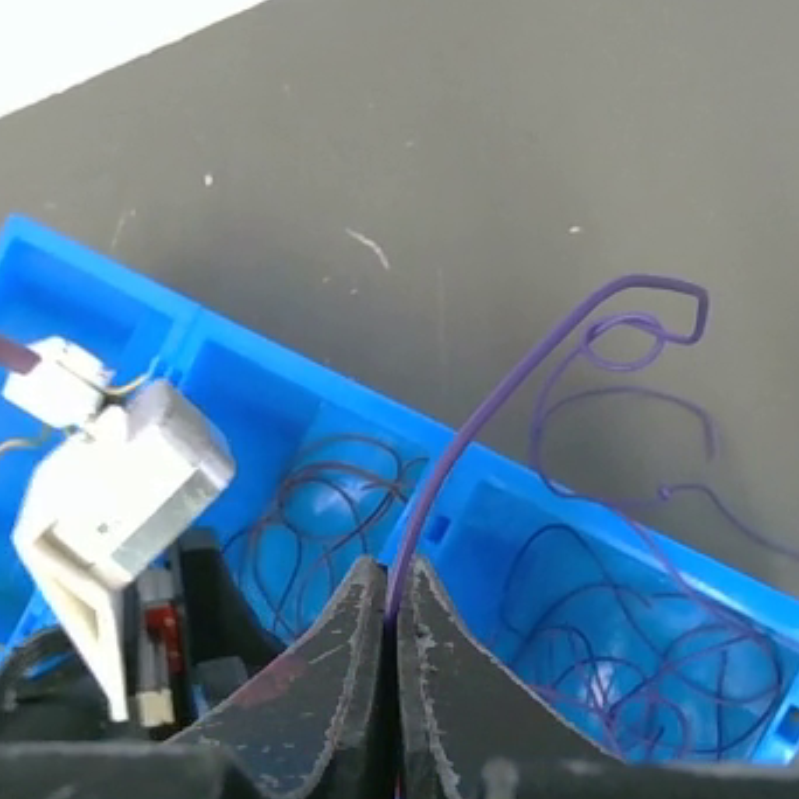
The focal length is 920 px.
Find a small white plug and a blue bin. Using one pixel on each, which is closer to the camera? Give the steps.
Small white plug: at (59, 393), depth ≈ 22.5 cm
Blue bin: at (330, 454), depth ≈ 50.7 cm
Depths: 22.5 < 50.7
Answer: small white plug
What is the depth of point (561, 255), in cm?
48.0
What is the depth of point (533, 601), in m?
0.44
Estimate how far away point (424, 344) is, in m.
0.50
